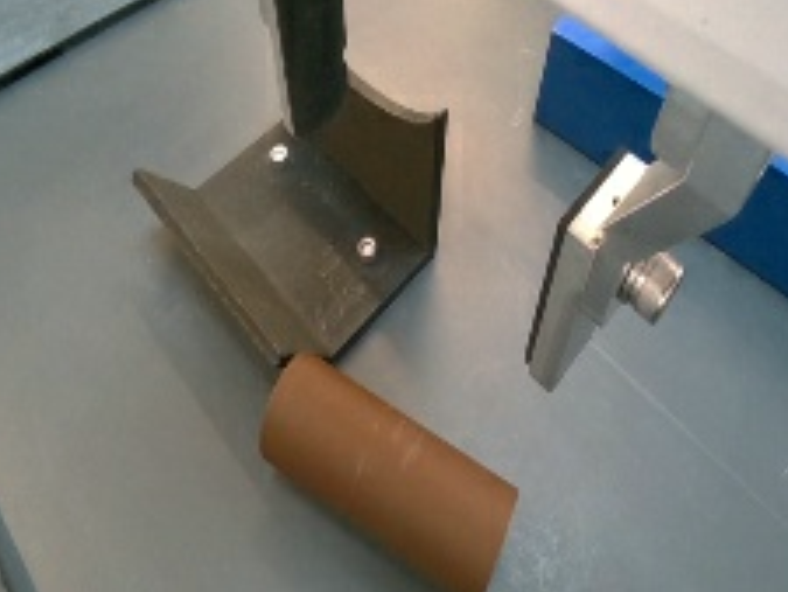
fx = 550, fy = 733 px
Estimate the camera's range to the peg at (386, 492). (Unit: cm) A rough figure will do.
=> Roughly 21 cm.
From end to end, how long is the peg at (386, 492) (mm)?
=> That's around 99 mm.
